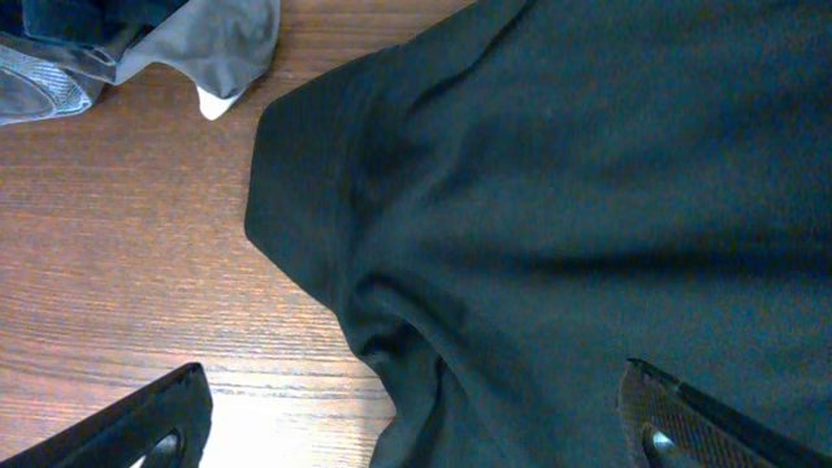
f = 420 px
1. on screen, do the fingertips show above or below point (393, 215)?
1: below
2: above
1: below
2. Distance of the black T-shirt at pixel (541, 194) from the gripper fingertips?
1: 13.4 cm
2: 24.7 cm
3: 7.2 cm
1: 13.4 cm
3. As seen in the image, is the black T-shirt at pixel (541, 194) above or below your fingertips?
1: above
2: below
1: above
